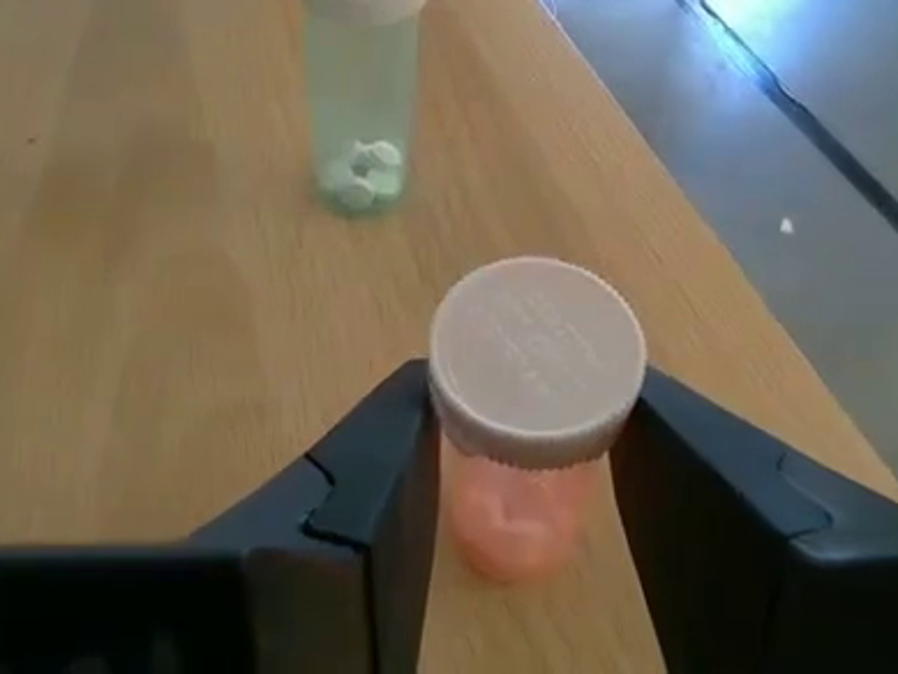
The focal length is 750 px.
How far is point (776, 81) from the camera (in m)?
1.961
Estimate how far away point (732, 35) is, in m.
2.078
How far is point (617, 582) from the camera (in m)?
0.135
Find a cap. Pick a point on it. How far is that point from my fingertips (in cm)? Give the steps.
Where the fingertips would meet: pixel (536, 387), depth ≈ 10.9 cm
Cap: pixel (536, 352), depth ≈ 8.4 cm
Forward = object depth - fingertip depth = 8.4 - 10.9 = -2.5 cm
Right of the fingertips ≈ -0.2 cm
Down from the fingertips ≈ -0.8 cm
Straight-line distance = sqrt(forward^2 + right^2 + down^2) = sqrt((-2.5)^2 + (-0.2)^2 + (-0.8)^2) = 2.6 cm
